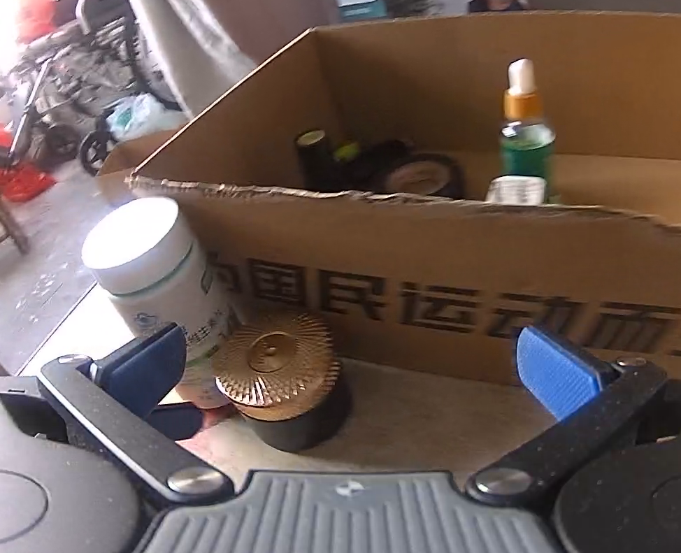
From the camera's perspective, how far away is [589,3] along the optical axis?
1.403 meters

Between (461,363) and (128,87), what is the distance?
181.8cm

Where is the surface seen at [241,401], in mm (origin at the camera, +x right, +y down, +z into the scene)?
(-45, 58, 235)

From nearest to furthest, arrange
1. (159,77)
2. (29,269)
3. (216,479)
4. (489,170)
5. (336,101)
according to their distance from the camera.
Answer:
(216,479), (489,170), (336,101), (29,269), (159,77)

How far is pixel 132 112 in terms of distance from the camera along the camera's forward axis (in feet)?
5.514

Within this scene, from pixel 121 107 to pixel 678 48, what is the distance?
1825 millimetres

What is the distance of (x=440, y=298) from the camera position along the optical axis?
0.221 metres

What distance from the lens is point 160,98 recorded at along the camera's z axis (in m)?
1.679

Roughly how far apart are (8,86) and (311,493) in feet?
7.007

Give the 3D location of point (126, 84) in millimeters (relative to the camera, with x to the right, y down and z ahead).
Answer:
(-786, -675, 1699)

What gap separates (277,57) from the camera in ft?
1.169

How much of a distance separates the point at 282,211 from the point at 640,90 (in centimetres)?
27.5

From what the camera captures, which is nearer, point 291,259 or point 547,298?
point 547,298

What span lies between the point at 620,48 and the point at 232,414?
0.344m

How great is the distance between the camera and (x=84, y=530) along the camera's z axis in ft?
0.160

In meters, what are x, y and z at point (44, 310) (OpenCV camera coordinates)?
(-0.777, 0.112, 1.226)

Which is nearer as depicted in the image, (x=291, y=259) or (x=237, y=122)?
(x=291, y=259)

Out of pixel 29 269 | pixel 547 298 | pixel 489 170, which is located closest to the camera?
pixel 547 298

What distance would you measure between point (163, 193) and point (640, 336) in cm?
23.0

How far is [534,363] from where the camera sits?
117 mm

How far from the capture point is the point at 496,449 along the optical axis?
230mm

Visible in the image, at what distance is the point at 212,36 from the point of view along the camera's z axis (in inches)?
52.52

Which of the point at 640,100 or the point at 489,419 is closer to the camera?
the point at 489,419
